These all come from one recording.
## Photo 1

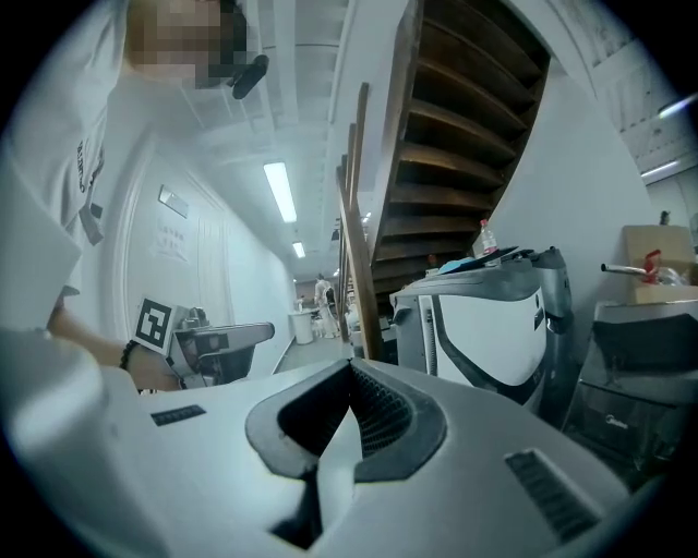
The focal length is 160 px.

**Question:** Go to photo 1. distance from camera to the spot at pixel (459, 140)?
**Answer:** 77.2 centimeters

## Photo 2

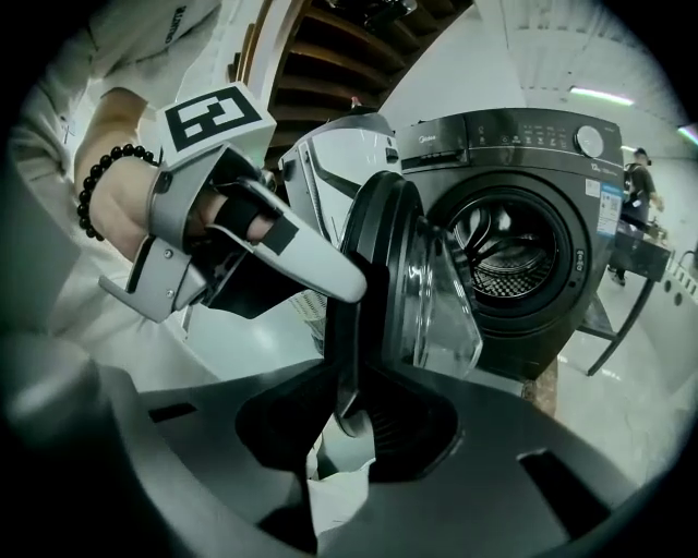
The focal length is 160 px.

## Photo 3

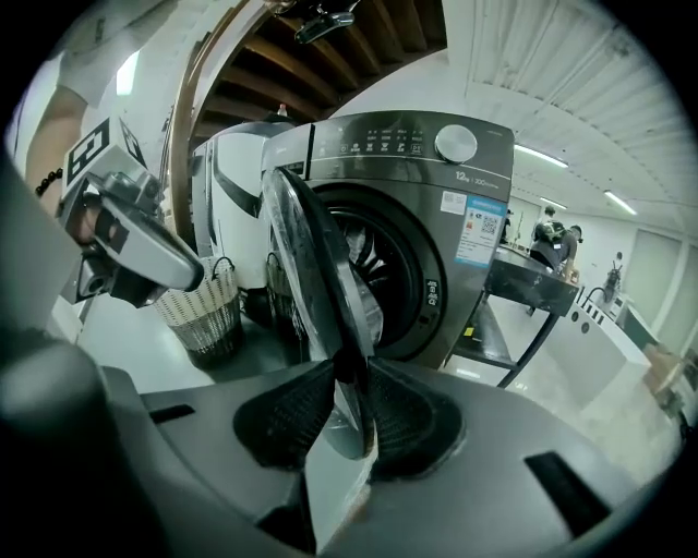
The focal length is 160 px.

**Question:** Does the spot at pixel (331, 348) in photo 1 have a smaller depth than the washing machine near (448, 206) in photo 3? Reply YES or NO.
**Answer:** NO

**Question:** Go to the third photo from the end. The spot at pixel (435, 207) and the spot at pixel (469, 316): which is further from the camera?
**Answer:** The spot at pixel (435, 207)

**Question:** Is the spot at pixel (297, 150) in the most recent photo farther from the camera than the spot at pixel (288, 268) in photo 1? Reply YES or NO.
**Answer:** NO

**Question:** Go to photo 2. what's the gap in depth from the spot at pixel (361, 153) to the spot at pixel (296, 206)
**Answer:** 32.8 centimeters

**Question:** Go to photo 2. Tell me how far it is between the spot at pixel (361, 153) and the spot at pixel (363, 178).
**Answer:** 11.9 centimeters

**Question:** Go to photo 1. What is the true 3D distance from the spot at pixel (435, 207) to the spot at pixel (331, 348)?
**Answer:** 282.6 centimeters

